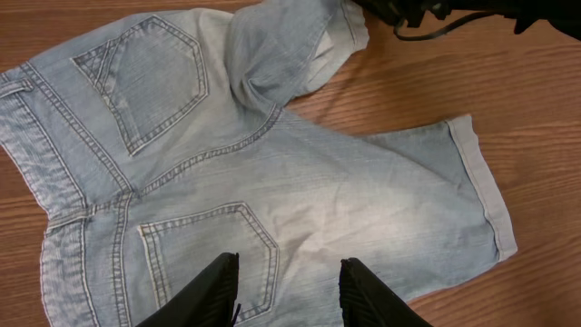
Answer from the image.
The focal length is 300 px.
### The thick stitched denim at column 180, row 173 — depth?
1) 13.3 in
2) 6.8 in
1

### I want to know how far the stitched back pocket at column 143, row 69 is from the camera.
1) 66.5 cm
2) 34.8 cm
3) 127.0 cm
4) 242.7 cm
2

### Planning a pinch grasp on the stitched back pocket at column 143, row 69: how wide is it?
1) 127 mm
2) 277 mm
1

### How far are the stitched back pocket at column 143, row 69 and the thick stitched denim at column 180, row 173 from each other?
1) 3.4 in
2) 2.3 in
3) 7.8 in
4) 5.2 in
4

